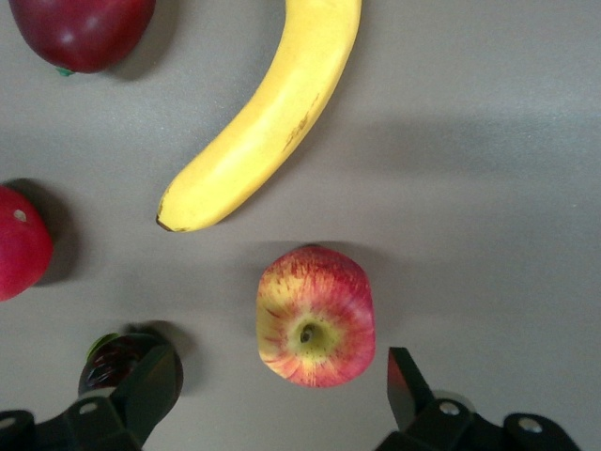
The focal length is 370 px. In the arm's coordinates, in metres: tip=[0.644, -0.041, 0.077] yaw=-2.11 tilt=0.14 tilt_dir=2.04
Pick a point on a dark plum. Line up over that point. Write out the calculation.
Dark plum: at (112, 360)
Going straight down, the gripper lands at: (285, 346)
Gap right in the picture: about -0.109 m
Gap up in the picture: about -0.026 m
Picture right, in the arm's axes = (cos(yaw), sin(yaw)) = (cos(-2.11), sin(-2.11)) = (-0.513, -0.858)
Picture up, in the arm's axes = (-sin(yaw), cos(yaw)) = (0.858, -0.513)
Move = gap right * picture right + gap up * picture up = -0.109 * (-0.513, -0.858) + (-0.026) * (0.858, -0.513) = (0.034, 0.107) m
Goal = tip + move = (0.644, -0.041) + (0.034, 0.107) = (0.678, 0.066) m
Length of the move = sqrt(0.034^2 + 0.107^2) = 0.112 m
Lined up before the move (within 0.02 m)? 0.112 >= 0.02, so no
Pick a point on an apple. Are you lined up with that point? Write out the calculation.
Apple: at (314, 315)
Going straight down, the gripper lands at: (285, 346)
Gap right in the picture: about 0.015 m
Gap up in the picture: about 0.016 m
Picture right, in the arm's axes = (cos(yaw), sin(yaw)) = (cos(-2.11), sin(-2.11)) = (-0.513, -0.858)
Picture up, in the arm's axes = (-sin(yaw), cos(yaw)) = (0.858, -0.513)
Move = gap right * picture right + gap up * picture up = 0.015 * (-0.513, -0.858) + 0.016 * (0.858, -0.513) = (0.006, -0.021) m
Goal = tip + move = (0.644, -0.041) + (0.006, -0.021) = (0.650, -0.062) m
Length of the move = sqrt(0.006^2 + (-0.021)^2) = 0.022 m
Lined up (within 0.02 m)? 0.022 >= 0.02, so no
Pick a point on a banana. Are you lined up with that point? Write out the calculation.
Banana: at (272, 113)
Going straight down, the gripper lands at: (285, 346)
Gap right in the picture: about -0.005 m
Gap up in the picture: about 0.114 m
Picture right, in the arm's axes = (cos(yaw), sin(yaw)) = (cos(-2.11), sin(-2.11)) = (-0.513, -0.858)
Picture up, in the arm's axes = (-sin(yaw), cos(yaw)) = (0.858, -0.513)
Move = gap right * picture right + gap up * picture up = -0.005 * (-0.513, -0.858) + 0.114 * (0.858, -0.513) = (0.100, -0.054) m
Goal = tip + move = (0.644, -0.041) + (0.100, -0.054) = (0.744, -0.095) m
Length of the move = sqrt(0.100^2 + (-0.054)^2) = 0.114 m
Lined up (within 0.02 m)? 0.114 >= 0.02, so no
